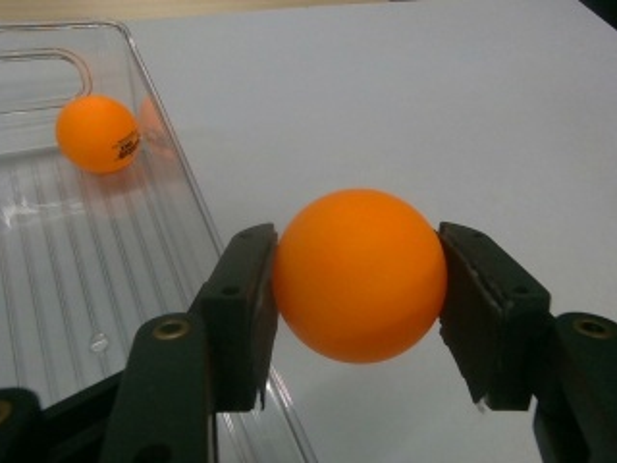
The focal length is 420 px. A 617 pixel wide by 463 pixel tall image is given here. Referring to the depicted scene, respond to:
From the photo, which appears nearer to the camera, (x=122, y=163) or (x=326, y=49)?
(x=122, y=163)

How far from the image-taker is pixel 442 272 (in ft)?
0.26

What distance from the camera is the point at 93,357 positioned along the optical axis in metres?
0.18

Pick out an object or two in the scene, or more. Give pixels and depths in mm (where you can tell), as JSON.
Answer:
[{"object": "held ball", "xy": [361, 276], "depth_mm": 71}, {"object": "clear tray", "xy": [199, 217]}]

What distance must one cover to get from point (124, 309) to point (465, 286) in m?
0.17

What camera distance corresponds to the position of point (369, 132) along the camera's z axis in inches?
11.98

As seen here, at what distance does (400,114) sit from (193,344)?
294mm

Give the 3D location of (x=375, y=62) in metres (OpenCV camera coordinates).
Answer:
(0.056, -0.143, 0.353)

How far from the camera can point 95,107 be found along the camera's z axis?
0.687 feet

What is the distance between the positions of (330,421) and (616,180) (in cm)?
31.3

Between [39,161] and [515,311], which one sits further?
[39,161]

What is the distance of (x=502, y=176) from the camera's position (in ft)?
1.01

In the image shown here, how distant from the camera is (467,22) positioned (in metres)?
0.43

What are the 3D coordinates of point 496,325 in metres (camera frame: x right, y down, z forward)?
(0.031, 0.015, 0.067)

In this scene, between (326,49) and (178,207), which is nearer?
(178,207)

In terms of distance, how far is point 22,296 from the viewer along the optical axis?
0.19 metres

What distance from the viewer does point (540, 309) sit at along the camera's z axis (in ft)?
0.22

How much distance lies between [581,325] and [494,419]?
170 millimetres
